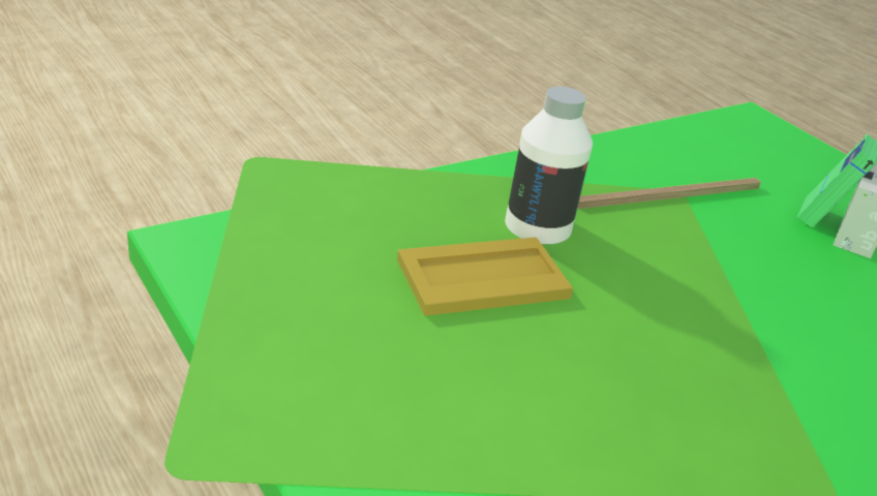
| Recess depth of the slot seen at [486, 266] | 0.4 cm |
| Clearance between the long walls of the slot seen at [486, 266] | 3.3 cm |
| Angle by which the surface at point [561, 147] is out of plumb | 32° |
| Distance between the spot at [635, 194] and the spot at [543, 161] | 14.4 cm |
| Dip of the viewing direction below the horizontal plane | 34° |
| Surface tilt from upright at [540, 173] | 0° |
